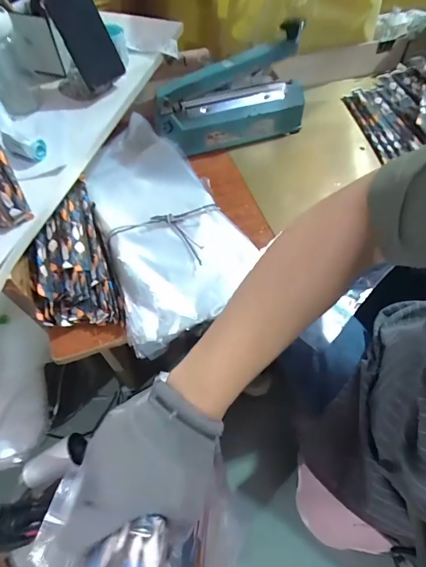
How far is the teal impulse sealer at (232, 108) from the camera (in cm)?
65.2
